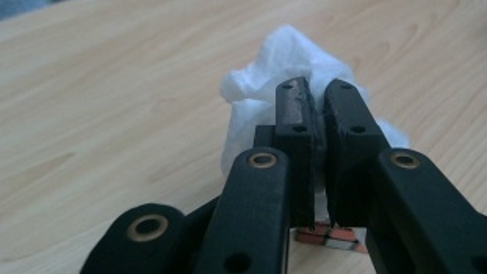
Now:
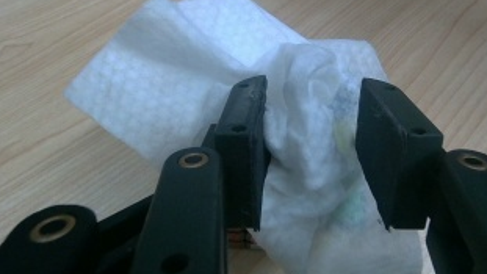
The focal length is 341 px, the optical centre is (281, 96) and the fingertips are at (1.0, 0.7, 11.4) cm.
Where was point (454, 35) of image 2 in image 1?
[473, 106]
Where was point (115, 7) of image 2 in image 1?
[226, 75]
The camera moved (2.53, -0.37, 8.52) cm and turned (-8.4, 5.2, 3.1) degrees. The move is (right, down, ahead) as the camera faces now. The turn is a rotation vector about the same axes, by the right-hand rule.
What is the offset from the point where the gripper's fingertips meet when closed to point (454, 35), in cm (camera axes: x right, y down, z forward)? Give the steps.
In image 1: (473, 106)
Lens distortion: small
Corrected for the turn = (473, 106) rotated by (8.4, -5.2, -3.1) degrees = (434, 47)
Shift in x = 434 - 454 = -20 px
Pixels from centre = 434 - 281 = 153 px
Depth = (focal length * move right - pixels from centre * move ahead) / shift = (341 * 2.53 - 153 * 8.52) / (-20) = (862.73 - 1303.56) / (-20) = -440.83 / (-20) = 22.0 cm
Right of the camera = (x - centre x) * depth / focal length = (454 - 281) * 22.0 / 341 = 11.2 cm
Down from the camera = (y - centre y) * depth / focal length = (35 - 96) * 22.0 / 341 = -3.9 cm
Offset = (right, down, depth) - fingertips = (11.2, -3.9, 22.0) - (1.0, 0.7, 11.4) = (10.2, -4.6, 10.6) cm
Between the fingers? no
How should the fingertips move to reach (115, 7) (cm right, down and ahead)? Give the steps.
In image 1: (226, 75)
Lens distortion: small
Corrected for the turn = (226, 75) rotated by (8.4, -5.2, -3.1) degrees = (190, 27)
Shift in x = 190 - 115 = 75 px
Pixels from centre = 190 - 281 = -91 px
Depth = (focal length * move right - pixels from centre * move ahead) / shift = (341 * 2.53 - (-91) * 8.52) / 75 = (862.73 - (-775.32)) / 75 = 1638.05 / 75 = 21.8 cm
Right of the camera: about -10.8 cm
Down from the camera: about -5.8 cm
Offset = (right, down, depth) - fingertips = (-10.8, -5.8, 21.8) - (1.0, 0.7, 11.4) = (-11.8, -6.5, 10.4) cm
Between the fingers? no
